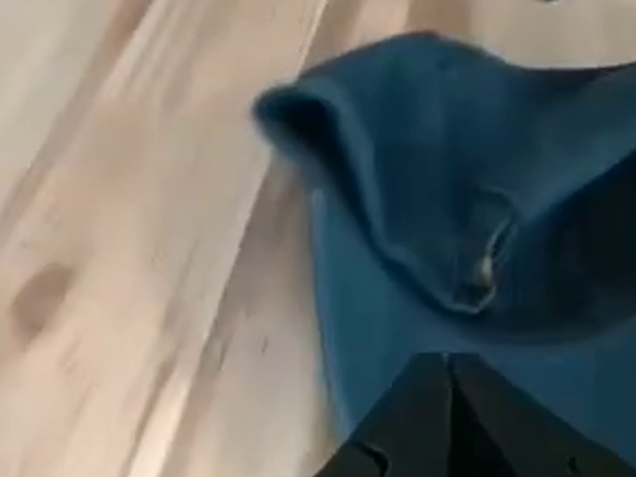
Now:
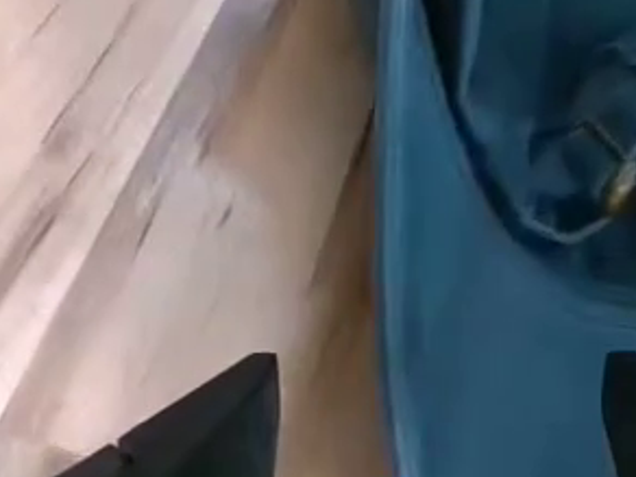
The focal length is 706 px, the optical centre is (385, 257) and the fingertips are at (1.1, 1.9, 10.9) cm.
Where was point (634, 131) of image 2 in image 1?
[486, 237]
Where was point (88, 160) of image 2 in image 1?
[184, 329]
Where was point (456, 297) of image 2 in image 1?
[390, 363]
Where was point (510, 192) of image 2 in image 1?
[430, 289]
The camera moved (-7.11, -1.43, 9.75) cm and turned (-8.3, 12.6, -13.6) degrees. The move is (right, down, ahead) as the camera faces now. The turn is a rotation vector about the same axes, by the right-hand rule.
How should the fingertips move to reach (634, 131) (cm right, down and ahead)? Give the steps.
Same point in image 1: (486, 237)
Lens distortion: small
Corrected for the turn = (486, 237) rotated by (8.3, -12.6, 13.6) degrees = (346, 141)
Shift in x = 346 - 634 = -288 px
Pixels from centre = 346 - 385 = -39 px
Depth = (focal length * move right - pixels from centre * move ahead) / shift = (706 * (-7.11) - (-39) * 9.75) / (-288) = (-5019.66 - (-380.25)) / (-288) = -4639.41 / (-288) = 16.1 cm
Right of the camera = (x - centre x) * depth / focal length = (634 - 385) * 16.1 / 706 = 5.7 cm
Down from the camera = (y - centre y) * depth / focal length = (131 - 257) * 16.1 / 706 = -2.9 cm
From the fingertips = (right, down, depth) - fingertips = (5.7, -2.9, 16.1) - (1.1, 1.9, 10.9) = (4.6, -4.8, 5.2) cm
Would the fingertips close on that exact spot? no
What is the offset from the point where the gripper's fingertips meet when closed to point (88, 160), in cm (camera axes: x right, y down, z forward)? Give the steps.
Same point in image 1: (184, 329)
Lens distortion: small
Corrected for the turn = (184, 329) rotated by (8.3, -12.6, 13.6) degrees = (3, 155)
Shift in x = 3 - 88 = -85 px
Pixels from centre = 3 - 385 = -382 px
Depth = (focal length * move right - pixels from centre * move ahead) / shift = (706 * (-7.11) - (-382) * 9.75) / (-85) = (-5019.66 - (-3724.5)) / (-85) = -1295.16 / (-85) = 15.2 cm
Right of the camera = (x - centre x) * depth / focal length = (88 - 385) * 15.2 / 706 = -6.4 cm
Down from the camera = (y - centre y) * depth / focal length = (160 - 257) * 15.2 / 706 = -2.1 cm
From the fingertips = (right, down, depth) - fingertips = (-6.4, -2.1, 15.2) - (1.1, 1.9, 10.9) = (-7.5, -4.0, 4.3) cm
Would the fingertips close on that exact spot? no
